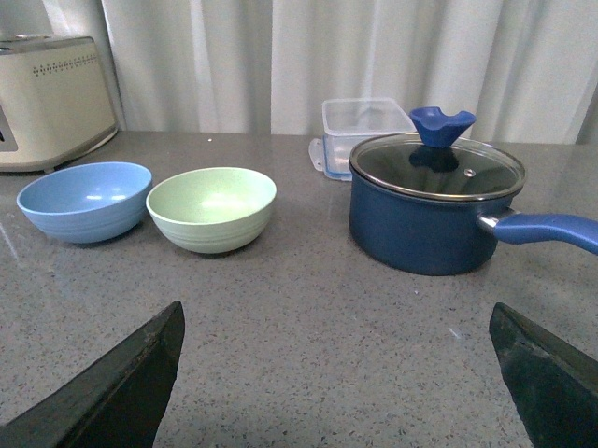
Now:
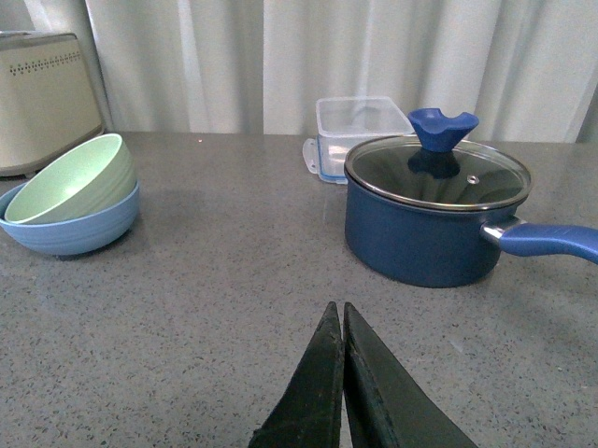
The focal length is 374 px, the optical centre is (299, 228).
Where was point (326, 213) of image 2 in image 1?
[331, 207]
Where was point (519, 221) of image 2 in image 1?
[514, 212]
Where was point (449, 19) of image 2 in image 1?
[451, 24]
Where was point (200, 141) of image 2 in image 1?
[210, 140]
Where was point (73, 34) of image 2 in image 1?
[90, 37]
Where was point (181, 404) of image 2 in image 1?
[197, 374]
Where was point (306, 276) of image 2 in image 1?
[312, 264]
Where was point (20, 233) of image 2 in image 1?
[41, 221]
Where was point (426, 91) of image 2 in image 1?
[429, 94]
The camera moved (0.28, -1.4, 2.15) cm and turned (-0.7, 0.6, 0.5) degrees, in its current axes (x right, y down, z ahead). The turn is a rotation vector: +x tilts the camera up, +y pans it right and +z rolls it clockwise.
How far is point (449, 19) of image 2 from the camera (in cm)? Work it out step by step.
Match in image 1: (451, 24)
Lens distortion: small
Corrected for the turn = (451, 24) rotated by (0.7, -0.6, -0.5) degrees = (446, 18)
Parallax in x = 446 − 449 = -3 px, too small to triangulate
Depth by eye ≈ 61.1 cm
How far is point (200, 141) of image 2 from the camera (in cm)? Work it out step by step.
Match in image 1: (210, 140)
Lens distortion: small
Corrected for the turn = (210, 140) rotated by (0.7, -0.6, -0.5) degrees = (205, 136)
Parallax in x = 205 − 200 = 5 px, too small to triangulate
Depth by eye ≈ 69.8 cm
